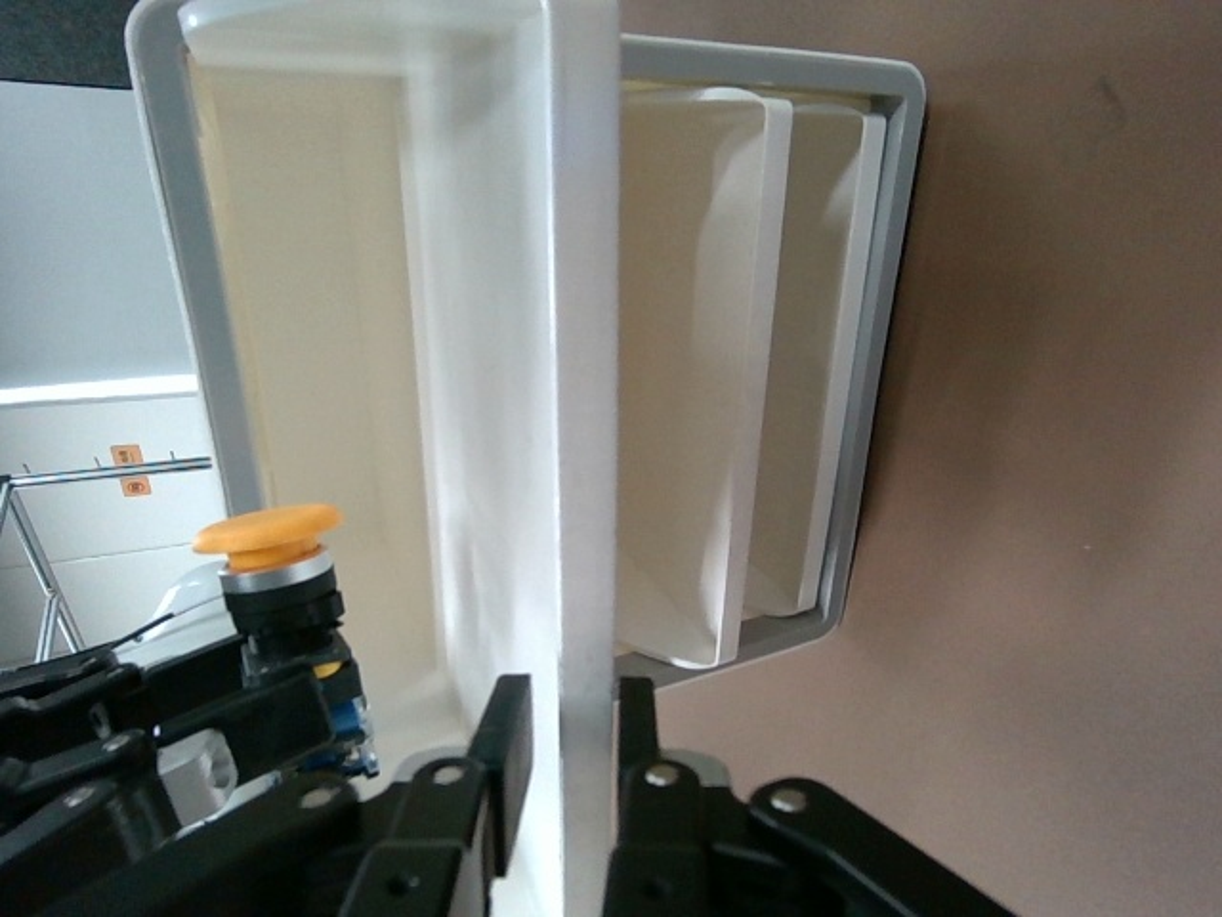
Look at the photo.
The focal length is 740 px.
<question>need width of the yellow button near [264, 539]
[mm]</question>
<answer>18 mm</answer>
